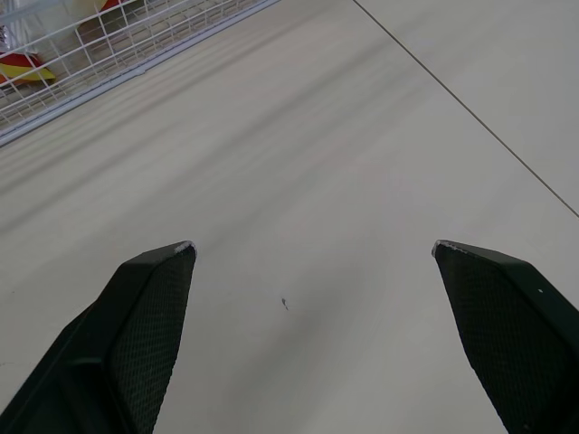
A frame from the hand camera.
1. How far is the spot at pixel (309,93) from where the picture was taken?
299 millimeters
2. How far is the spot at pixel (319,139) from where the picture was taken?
281 millimeters
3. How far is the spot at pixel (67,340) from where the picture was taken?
59 millimeters
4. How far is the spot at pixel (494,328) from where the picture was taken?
75 millimeters
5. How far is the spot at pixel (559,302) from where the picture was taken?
65 millimeters
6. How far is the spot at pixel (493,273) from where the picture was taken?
75 millimeters
